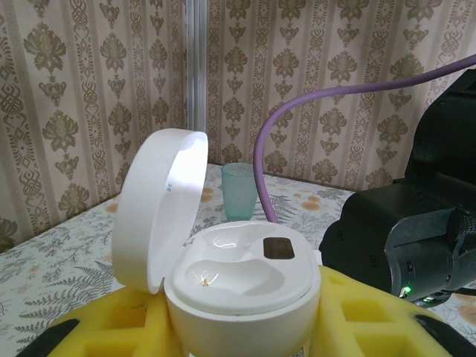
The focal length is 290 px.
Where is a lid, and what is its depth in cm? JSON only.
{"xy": [161, 195], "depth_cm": 5.6}
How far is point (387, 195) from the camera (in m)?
0.176
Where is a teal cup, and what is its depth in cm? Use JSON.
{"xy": [239, 186], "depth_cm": 52.7}
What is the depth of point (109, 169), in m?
0.628
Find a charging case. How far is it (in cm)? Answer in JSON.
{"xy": [242, 286], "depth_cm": 6.4}
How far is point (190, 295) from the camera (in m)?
0.061
